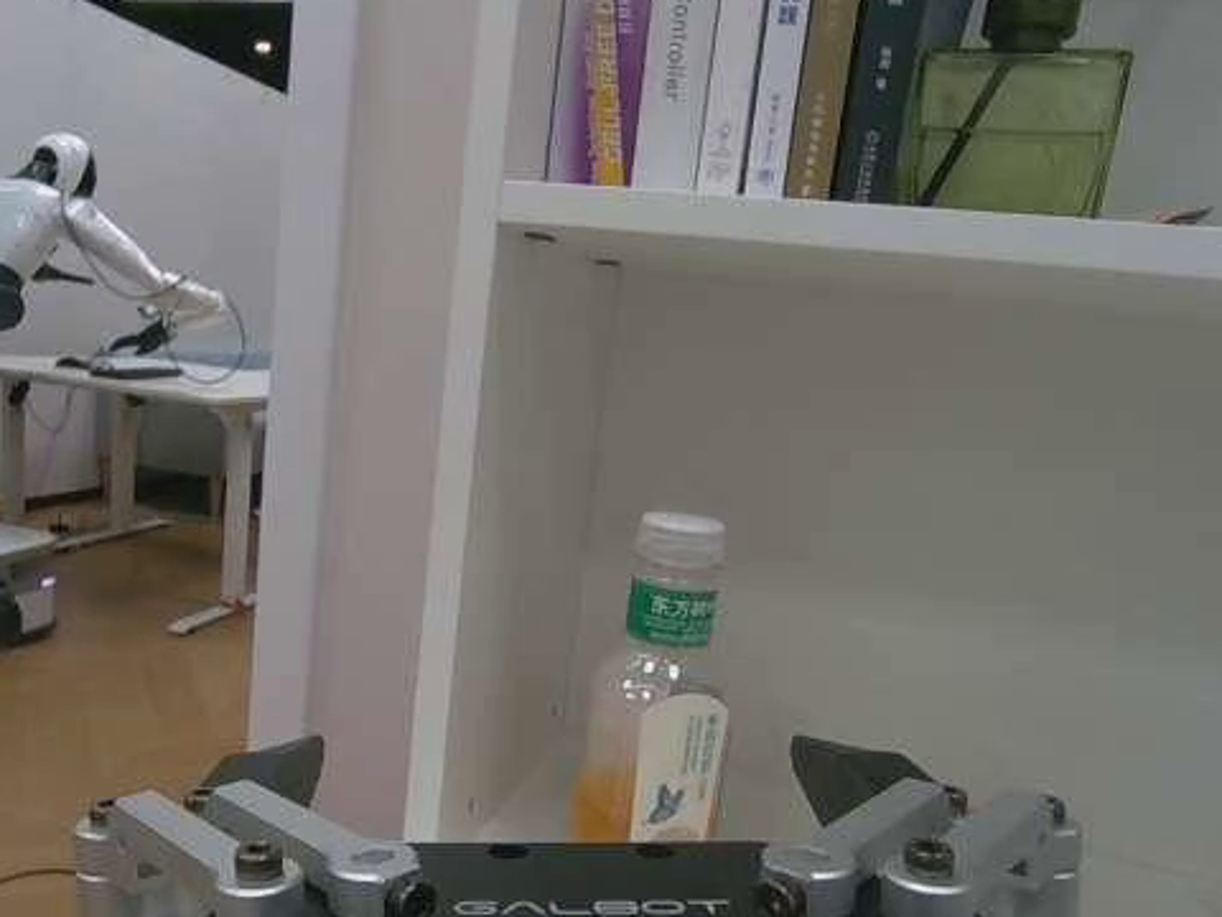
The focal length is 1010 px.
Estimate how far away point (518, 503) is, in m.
0.53
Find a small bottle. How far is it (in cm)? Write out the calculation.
Location: (660, 722)
Endpoints: (598, 672), (716, 688)
Size in pixels = sqrt((716 - 598)^2 + (688 - 672)^2) = 119 px
Physical size ≈ 5.5 cm
Depth = focal length * physical size / size in pixels = 1010 * 5.5 / 119 = 46.7 cm
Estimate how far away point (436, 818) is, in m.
0.49
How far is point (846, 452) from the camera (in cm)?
63.0
